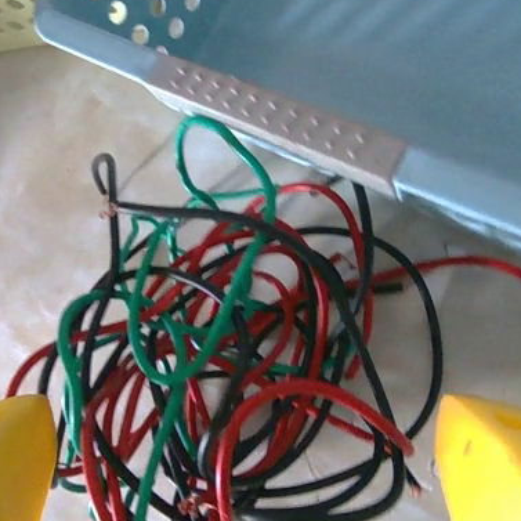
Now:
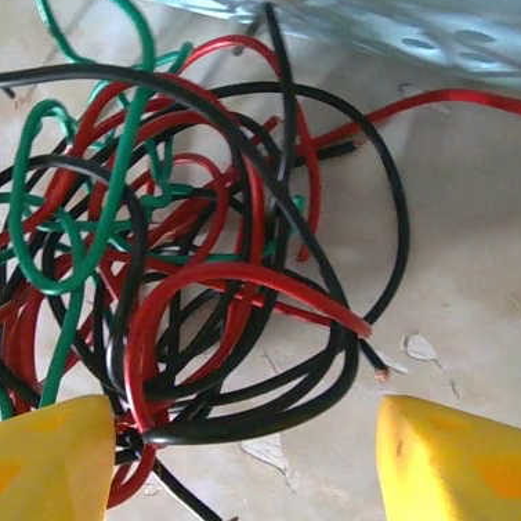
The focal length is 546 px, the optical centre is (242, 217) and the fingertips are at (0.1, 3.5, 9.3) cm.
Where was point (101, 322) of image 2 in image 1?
[195, 414]
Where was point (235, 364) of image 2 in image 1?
[287, 464]
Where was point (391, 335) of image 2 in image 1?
[421, 455]
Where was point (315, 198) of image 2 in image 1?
[367, 326]
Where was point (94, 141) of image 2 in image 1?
[201, 260]
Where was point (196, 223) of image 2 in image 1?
[262, 334]
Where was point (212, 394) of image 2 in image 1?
[260, 487]
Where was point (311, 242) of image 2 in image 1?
[369, 367]
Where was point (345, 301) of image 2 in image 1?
[393, 421]
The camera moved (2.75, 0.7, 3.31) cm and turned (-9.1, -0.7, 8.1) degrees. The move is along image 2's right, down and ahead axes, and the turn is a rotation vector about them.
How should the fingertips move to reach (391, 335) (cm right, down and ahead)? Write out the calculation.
Same point in image 1: (421, 455)
Lens distortion: small
With the camera's turn undone = (421, 455) rotated by (9.1, 0.7, -8.1) degrees = (444, 333)
Shift in x = 444 - 391 = 53 px
Pixels from centre = 444 - 242 = 202 px
Depth = (focal length * move right - pixels from centre * move ahead) / shift = (546 * 2.75 - 202 * 3.31) / 53 = (1501.5 - 668.62) / 53 = 832.88 / 53 = 15.7 cm
Right of the camera = (x - centre x) * depth / focal length = (391 - 242) * 15.7 / 546 = 4.3 cm
Down from the camera = (y - centre y) * depth / focal length = (335 - 217) * 15.7 / 546 = 3.4 cm
Offset = (right, down, depth) - fingertips = (4.3, 3.4, 15.7) - (0.1, 3.5, 9.3) = (4.2, -0.1, 6.4) cm
Between the fingers? no
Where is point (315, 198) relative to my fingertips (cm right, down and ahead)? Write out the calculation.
Same point in image 1: (367, 326)
Lens distortion: small
With the camera's turn undone = (367, 326) rotated by (9.1, 0.7, -8.1) degrees = (380, 220)
Shift in x = 380 - 315 = 65 px
Pixels from centre = 380 - 242 = 138 px
Depth = (focal length * move right - pixels from centre * move ahead) / shift = (546 * 2.75 - 138 * 3.31) / 65 = (1501.5 - 456.78) / 65 = 1044.72 / 65 = 16.1 cm
Right of the camera = (x - centre x) * depth / focal length = (315 - 242) * 16.1 / 546 = 2.2 cm
Down from the camera = (y - centre y) * depth / focal length = (198 - 217) * 16.1 / 546 = -0.6 cm
Offset = (right, down, depth) - fingertips = (2.2, -0.6, 16.1) - (0.1, 3.5, 9.3) = (2.1, -4.1, 6.8) cm
Between the fingers? no
